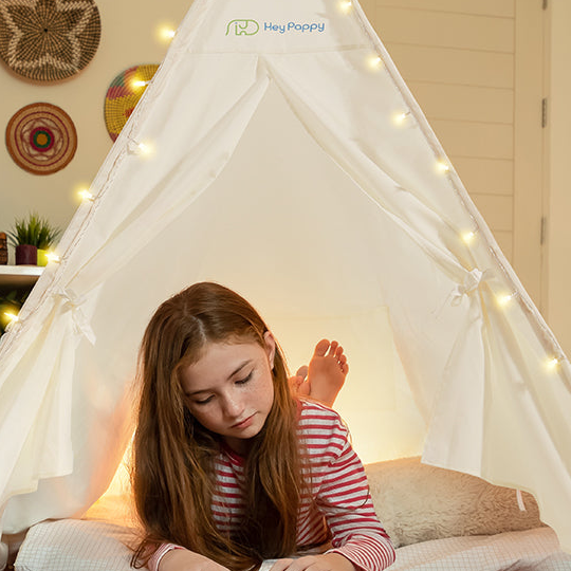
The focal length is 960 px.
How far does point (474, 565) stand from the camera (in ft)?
5.75

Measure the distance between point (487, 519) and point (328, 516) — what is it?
429mm

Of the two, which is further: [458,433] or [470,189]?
[470,189]

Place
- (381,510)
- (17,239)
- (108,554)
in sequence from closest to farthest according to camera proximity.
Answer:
(108,554)
(381,510)
(17,239)

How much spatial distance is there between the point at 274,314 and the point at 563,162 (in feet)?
5.79

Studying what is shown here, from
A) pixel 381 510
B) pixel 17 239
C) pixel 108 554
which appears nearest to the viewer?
pixel 108 554

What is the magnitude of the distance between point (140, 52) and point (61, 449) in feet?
6.88

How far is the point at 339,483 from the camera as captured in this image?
1.76 m

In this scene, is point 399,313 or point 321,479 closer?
point 321,479

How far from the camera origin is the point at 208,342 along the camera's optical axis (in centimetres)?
166

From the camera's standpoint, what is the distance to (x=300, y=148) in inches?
94.6

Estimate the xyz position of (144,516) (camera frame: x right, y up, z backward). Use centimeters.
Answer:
(-25, -41, -173)

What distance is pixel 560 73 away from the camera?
12.4 ft

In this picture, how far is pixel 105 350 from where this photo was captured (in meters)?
2.11

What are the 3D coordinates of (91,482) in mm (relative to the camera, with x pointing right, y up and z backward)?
(-398, -404, -1981)

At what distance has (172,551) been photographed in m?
1.55

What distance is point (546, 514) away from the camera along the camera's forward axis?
169 cm

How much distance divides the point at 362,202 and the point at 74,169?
142 cm

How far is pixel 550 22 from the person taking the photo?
3783 millimetres

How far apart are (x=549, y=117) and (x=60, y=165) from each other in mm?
1875

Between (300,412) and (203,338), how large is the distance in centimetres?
27

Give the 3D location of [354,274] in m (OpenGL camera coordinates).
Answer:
(0.18, 0.03, -2.46)

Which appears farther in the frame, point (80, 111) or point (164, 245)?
point (80, 111)
